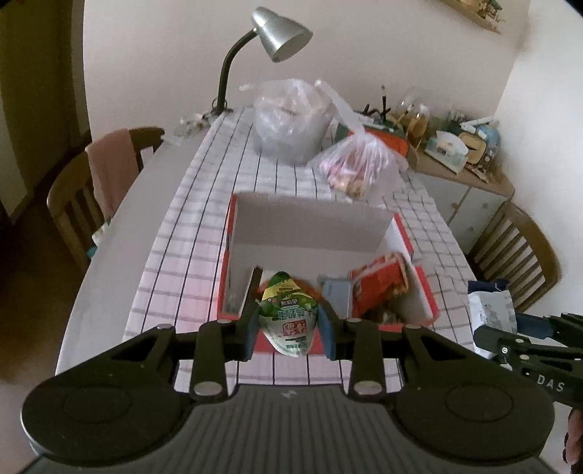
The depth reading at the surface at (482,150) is 91.9 centimetres.
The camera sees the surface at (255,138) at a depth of 68.9 centimetres.
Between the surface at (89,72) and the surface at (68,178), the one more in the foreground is the surface at (68,178).
